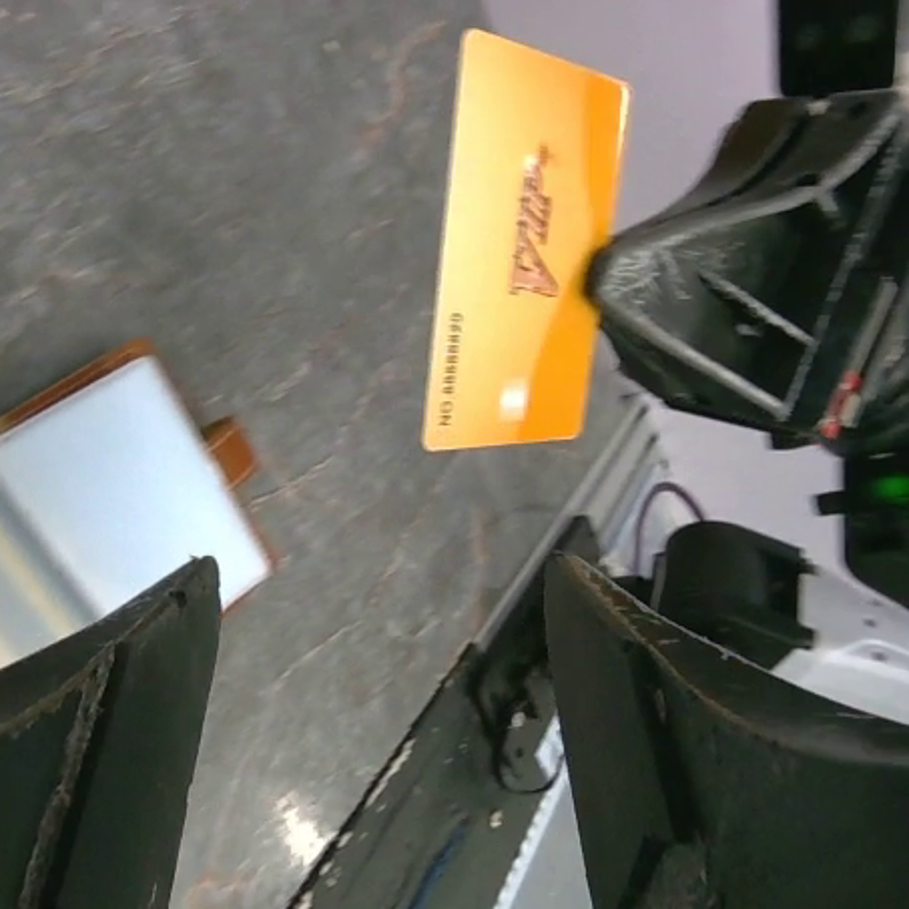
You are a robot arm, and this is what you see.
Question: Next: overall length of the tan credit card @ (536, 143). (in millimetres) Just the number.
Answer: 86

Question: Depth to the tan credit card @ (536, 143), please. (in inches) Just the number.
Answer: 6.8

